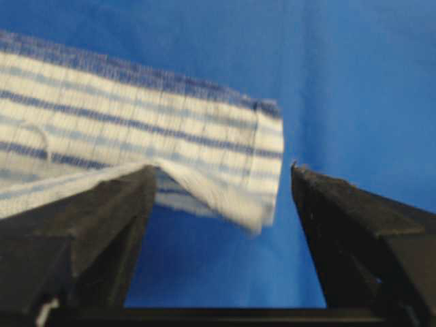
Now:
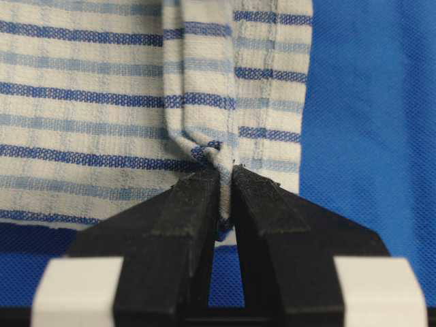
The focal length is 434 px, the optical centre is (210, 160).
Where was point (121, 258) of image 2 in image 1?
on the gripper
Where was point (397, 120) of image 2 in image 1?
[295, 237]
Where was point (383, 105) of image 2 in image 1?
[285, 223]
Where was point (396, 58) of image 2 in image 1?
hidden
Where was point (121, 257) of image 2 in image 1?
on the gripper
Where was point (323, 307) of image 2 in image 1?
on the gripper
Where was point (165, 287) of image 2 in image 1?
on the gripper
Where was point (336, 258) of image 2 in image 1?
on the gripper
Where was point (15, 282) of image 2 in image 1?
out of view
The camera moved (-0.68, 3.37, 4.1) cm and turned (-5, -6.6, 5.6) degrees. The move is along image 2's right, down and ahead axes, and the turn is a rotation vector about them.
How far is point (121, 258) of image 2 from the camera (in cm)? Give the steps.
Same point in image 1: it moves with the camera, so can't triangulate
Estimated depth ≈ 8.4 cm
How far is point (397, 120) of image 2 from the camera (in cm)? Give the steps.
Same point in image 1: (295, 237)
Lens distortion: small
Corrected for the turn = (295, 237) rotated by (5, 6.6, -5.6) degrees = (353, 189)
Parallax in y = 189 − 120 = 69 px
Pixels from centre = 189 − 160 = 29 px
Depth = (focal length × move down − pixels from centre × move ahead) ÷ parallax = (434 × 3.37 − 29 × 4.1) ÷ 69 = (1462.58 − 118.9) ÷ 69 = 1343.68 ÷ 69 = 19.5 cm
